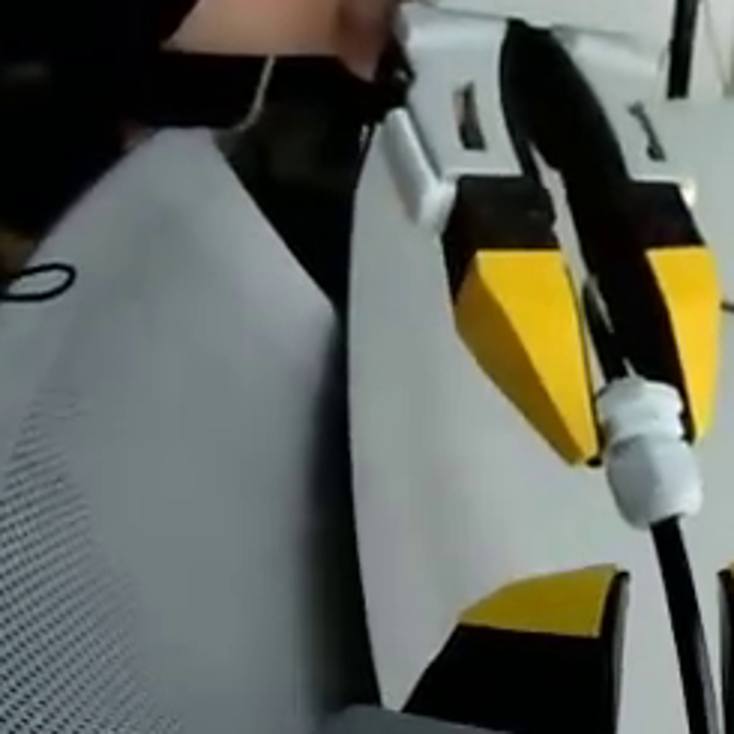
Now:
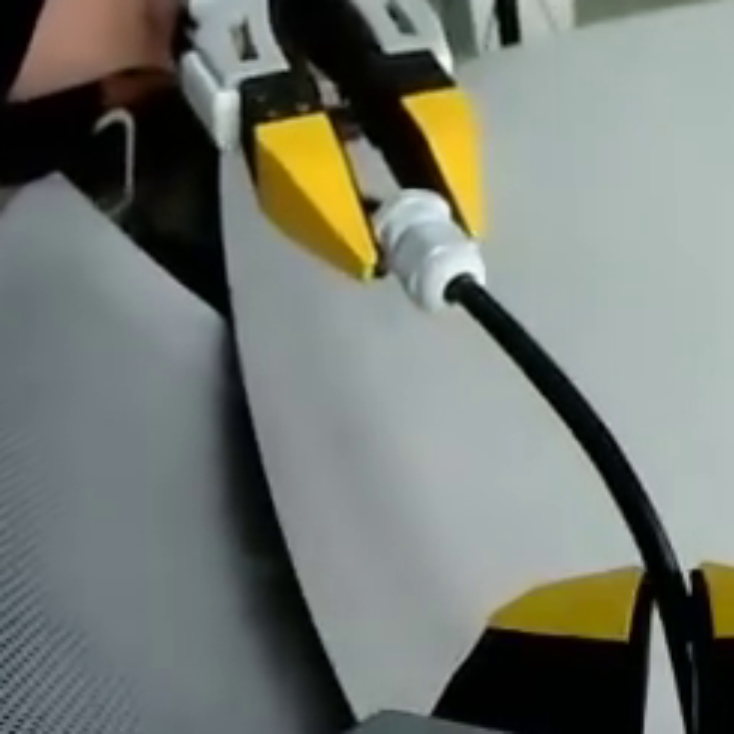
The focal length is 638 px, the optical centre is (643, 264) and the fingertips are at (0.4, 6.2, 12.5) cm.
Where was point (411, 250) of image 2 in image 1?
[637, 467]
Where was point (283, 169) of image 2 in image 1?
[499, 309]
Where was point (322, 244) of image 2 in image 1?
[531, 406]
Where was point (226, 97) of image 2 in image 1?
[440, 190]
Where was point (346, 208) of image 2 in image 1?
[570, 383]
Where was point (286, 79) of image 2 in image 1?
[514, 185]
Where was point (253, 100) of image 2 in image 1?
[472, 203]
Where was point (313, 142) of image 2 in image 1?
[541, 286]
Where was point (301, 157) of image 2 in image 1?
[524, 302]
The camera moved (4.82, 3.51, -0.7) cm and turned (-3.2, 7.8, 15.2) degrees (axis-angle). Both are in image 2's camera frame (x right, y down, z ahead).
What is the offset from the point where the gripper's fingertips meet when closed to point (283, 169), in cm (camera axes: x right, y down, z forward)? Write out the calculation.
In image 1: (499, 309)
Lens distortion: too large to triangulate
Estimated depth ~ 14.5 cm
Right of the camera ~ -9.3 cm
Down from the camera ~ -2.5 cm
Offset = (right, down, depth) - fingertips = (-9.3, -2.5, 14.5) - (0.4, 6.2, 12.5) = (-9.7, -8.7, 2.0) cm
Between the fingers? no
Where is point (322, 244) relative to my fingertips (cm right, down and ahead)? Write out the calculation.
In image 1: (531, 406)
Lens distortion: too large to triangulate
Estimated depth ~ 14.8 cm
Right of the camera ~ -8.2 cm
Down from the camera ~ -0.5 cm
Offset = (right, down, depth) - fingertips = (-8.2, -0.5, 14.8) - (0.4, 6.2, 12.5) = (-8.6, -6.7, 2.3) cm
Between the fingers? no
